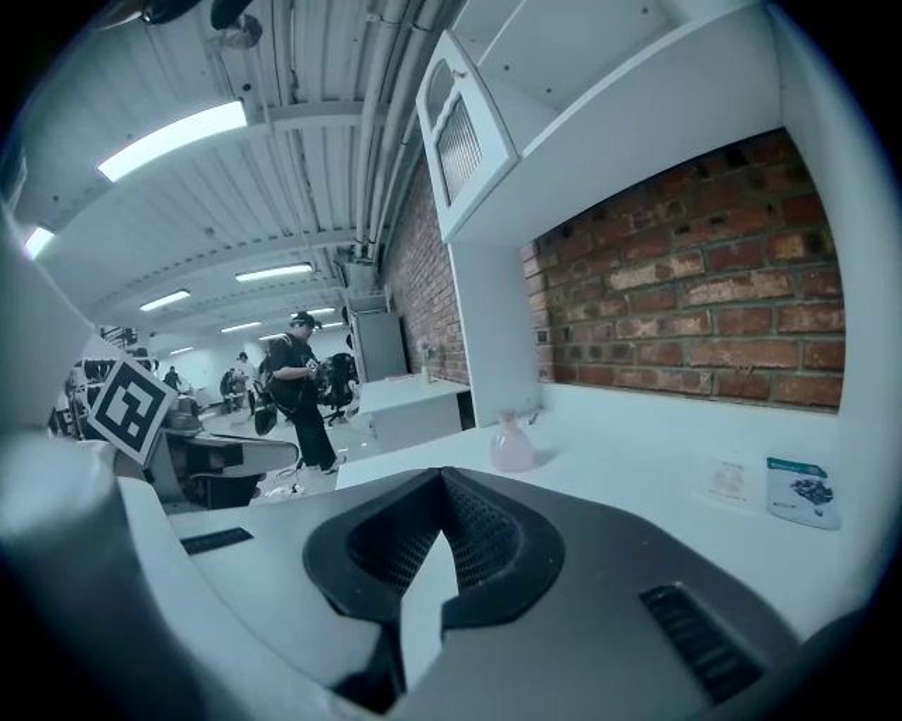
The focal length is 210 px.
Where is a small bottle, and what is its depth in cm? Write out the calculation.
Position in the image: (512, 449)
Edges: (492, 442), (529, 442)
Size in pixels = 529 - 492 = 37 px
Actual size ≈ 6.7 cm
Distance from the camera = focal length × actual size / size in pixels = 210 × 6.7 / 37 = 38.0 cm
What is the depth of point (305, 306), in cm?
351.8
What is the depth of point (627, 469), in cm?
26.7
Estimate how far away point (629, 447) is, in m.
0.32
